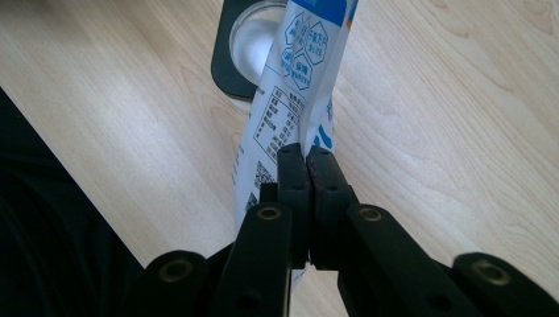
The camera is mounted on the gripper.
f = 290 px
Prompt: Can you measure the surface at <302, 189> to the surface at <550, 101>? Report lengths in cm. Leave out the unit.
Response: 30.3

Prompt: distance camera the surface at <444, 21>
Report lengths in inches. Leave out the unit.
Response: 10.1

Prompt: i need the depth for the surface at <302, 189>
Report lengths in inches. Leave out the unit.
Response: 3.2

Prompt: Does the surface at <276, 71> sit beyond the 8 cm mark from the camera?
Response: yes

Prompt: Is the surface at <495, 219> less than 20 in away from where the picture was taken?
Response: yes

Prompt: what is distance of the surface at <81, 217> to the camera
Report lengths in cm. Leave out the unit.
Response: 27.3

